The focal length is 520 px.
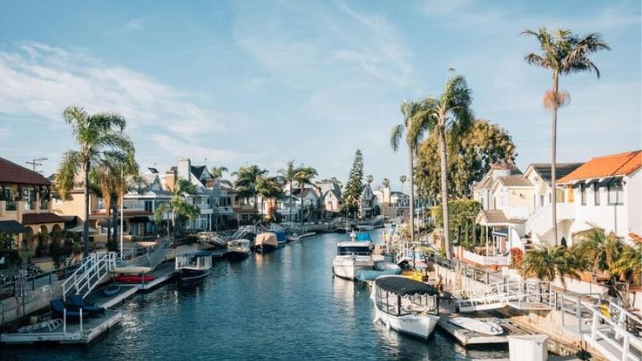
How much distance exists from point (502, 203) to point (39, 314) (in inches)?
1579

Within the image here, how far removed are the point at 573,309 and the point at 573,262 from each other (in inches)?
109

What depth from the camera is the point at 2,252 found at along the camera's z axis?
3753cm

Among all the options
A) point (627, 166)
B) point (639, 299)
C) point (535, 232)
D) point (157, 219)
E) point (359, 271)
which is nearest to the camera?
point (639, 299)

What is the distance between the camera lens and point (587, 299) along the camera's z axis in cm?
2548

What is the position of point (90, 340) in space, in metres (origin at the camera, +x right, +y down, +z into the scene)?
(-12.02, 8.34, 27.03)

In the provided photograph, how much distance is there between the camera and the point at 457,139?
44.0 metres

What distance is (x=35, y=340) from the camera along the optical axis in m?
26.0

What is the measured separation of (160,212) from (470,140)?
4318 centimetres

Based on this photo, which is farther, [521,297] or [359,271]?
[359,271]

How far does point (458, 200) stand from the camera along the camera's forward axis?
56719 millimetres

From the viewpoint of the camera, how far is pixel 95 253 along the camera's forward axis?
125 ft

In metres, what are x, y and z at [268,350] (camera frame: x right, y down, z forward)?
(-2.70, 8.77, 26.70)

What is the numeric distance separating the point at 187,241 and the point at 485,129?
43138mm

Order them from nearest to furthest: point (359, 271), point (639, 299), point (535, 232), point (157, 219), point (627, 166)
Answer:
1. point (639, 299)
2. point (627, 166)
3. point (535, 232)
4. point (359, 271)
5. point (157, 219)

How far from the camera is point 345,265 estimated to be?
1938 inches

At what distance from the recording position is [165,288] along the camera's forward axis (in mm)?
45094

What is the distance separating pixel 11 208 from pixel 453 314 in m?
34.3

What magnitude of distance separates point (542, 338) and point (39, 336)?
77.5 feet

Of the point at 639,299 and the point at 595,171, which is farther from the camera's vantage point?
the point at 595,171

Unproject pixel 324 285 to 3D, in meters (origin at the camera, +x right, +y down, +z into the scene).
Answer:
(0.32, 9.39, 46.19)

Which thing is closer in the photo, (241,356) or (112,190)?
(241,356)

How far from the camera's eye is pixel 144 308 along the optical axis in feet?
120
